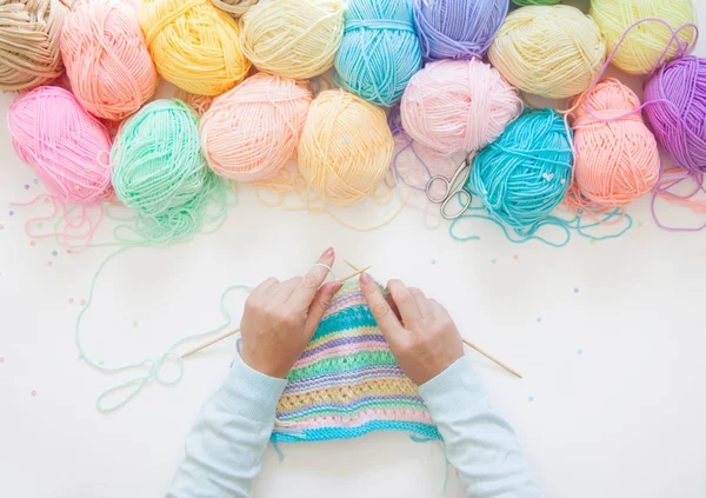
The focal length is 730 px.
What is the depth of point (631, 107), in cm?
75.8
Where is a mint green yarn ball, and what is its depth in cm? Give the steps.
Location: (162, 171)
Edge pixels: (154, 101), (171, 240)
Apparent size = √((171 − 154)² + (240 − 101)²) = 140 px
Real size ≈ 14.5 cm
Distance from the camera = focal length × real size / apparent size = 730 × 14.5 / 140 = 75.6 cm
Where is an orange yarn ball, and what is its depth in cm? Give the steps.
Location: (612, 150)
Edge pixels: (611, 207), (613, 79)
Apparent size = √((613 − 611)² + (207 − 79)²) = 128 px
Real size ≈ 13.2 cm
Distance from the camera = focal length × real size / apparent size = 730 × 13.2 / 128 = 75.3 cm
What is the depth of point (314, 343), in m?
0.796
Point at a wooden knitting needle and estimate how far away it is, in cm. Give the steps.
Location: (466, 342)
Edge pixels: (344, 259), (520, 377)
Apparent size = √((520 − 344)² + (377 − 259)²) = 212 px
Real size ≈ 23.3 cm
Distance from the camera = focal length × real size / apparent size = 730 × 23.3 / 212 = 80.2 cm
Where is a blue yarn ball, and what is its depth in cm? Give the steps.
Location: (525, 170)
Edge pixels: (499, 220), (554, 112)
Apparent size = √((554 − 499)² + (220 − 112)²) = 121 px
Real size ≈ 12.6 cm
Distance from the camera = focal length × real size / apparent size = 730 × 12.6 / 121 = 76.0 cm
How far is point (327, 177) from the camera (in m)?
0.750
